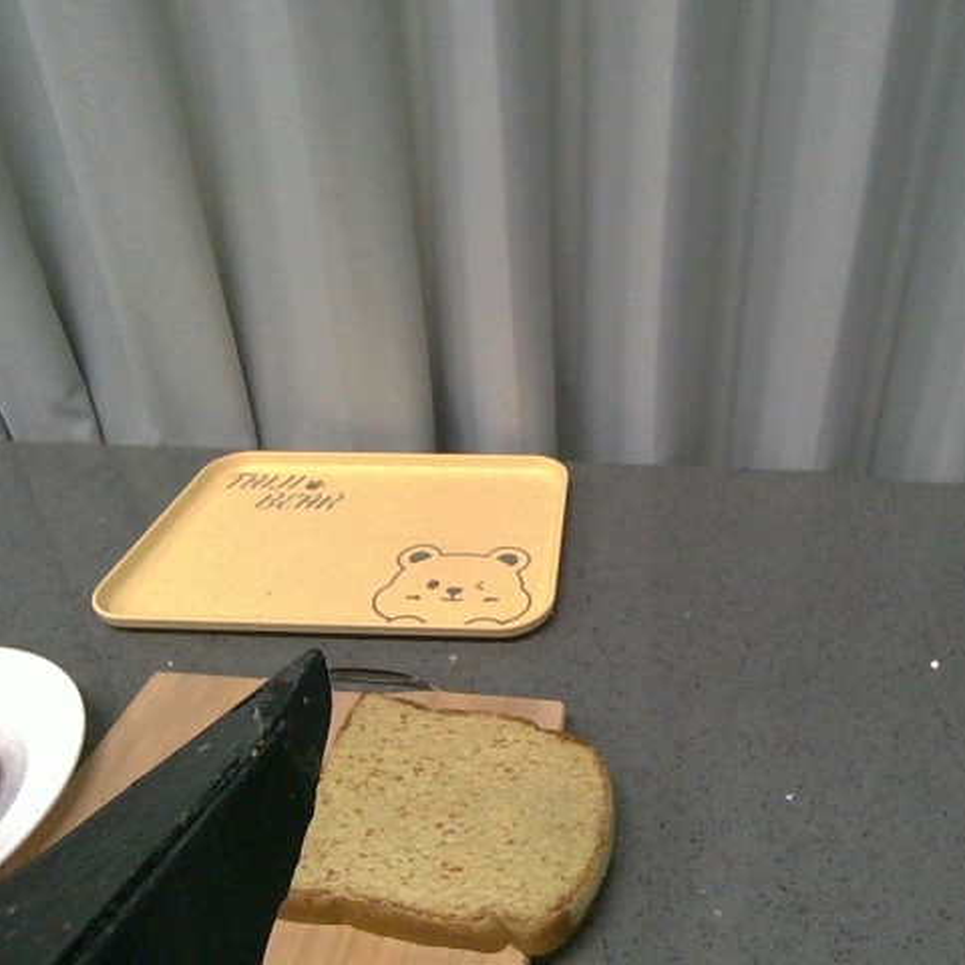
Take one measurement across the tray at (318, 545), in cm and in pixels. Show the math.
Real size ~ 32.0 cm
Edge pixels: (136, 541), (562, 547)
Size in the image = sqrt((562 - 136)**2 + (547 - 541)**2) = 426 px
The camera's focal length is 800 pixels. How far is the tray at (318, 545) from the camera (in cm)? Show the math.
Depth = focal length * real size / size in the image = 800 * 32.0 / 426 = 60.1 cm
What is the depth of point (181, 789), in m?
0.07
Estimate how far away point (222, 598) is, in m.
0.55
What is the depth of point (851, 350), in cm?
66.2
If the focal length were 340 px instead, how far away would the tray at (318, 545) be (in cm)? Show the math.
Depth = focal length * real size / size in the image = 340 * 32.0 / 426 = 25.5 cm
